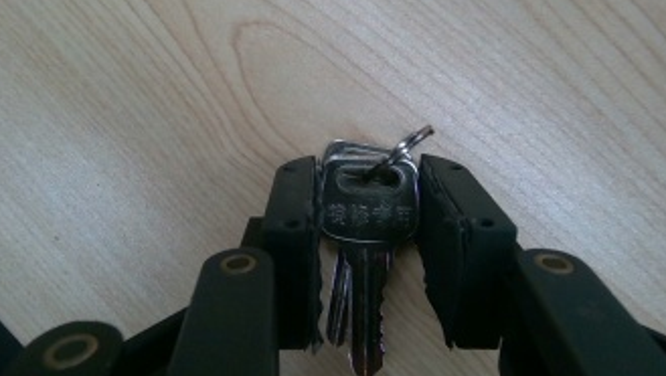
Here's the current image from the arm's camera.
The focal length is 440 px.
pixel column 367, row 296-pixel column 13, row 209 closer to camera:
Pixel column 367, row 296
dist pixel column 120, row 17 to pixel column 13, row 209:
58mm
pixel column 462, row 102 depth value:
112mm
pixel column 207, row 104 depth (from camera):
114mm
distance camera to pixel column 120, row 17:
113mm
